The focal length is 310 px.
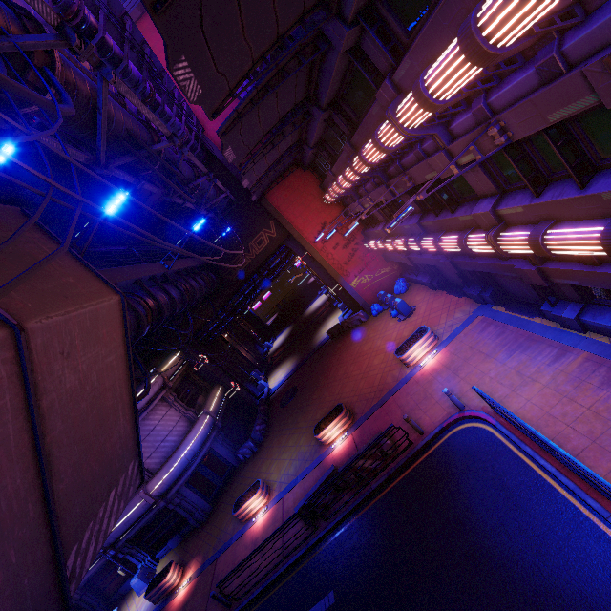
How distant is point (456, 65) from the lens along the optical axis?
568 centimetres

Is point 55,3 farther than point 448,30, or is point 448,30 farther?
point 55,3

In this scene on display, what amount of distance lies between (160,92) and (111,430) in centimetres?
1620

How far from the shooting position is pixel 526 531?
7.68 meters

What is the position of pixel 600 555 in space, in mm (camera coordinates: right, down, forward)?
(6260, 5289, 6473)

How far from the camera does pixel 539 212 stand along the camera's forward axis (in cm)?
770

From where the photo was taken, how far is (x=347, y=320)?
84.9 ft

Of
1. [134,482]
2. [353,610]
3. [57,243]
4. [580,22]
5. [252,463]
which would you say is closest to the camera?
[580,22]

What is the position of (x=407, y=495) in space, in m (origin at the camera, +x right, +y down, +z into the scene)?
(3.63, 6.77, 10.91)

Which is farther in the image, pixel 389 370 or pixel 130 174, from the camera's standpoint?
pixel 389 370

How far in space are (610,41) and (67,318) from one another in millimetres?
9482

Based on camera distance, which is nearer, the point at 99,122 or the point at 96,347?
the point at 96,347

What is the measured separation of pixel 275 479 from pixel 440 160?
17722mm

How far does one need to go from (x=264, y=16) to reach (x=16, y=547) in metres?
10.2

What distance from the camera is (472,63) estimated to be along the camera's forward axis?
17.5 ft

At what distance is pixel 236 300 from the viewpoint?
2980 centimetres

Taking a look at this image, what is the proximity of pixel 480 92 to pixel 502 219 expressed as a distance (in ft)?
12.1

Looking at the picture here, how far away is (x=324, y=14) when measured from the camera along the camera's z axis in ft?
26.4

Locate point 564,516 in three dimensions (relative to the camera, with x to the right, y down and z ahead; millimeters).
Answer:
(6231, 5083, 7344)

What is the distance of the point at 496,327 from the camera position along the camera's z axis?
13344 millimetres

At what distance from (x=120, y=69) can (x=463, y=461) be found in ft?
59.7

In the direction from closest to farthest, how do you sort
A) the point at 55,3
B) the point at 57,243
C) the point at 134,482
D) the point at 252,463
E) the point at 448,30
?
the point at 448,30 < the point at 57,243 < the point at 134,482 < the point at 55,3 < the point at 252,463

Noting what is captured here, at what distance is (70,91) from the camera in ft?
20.3
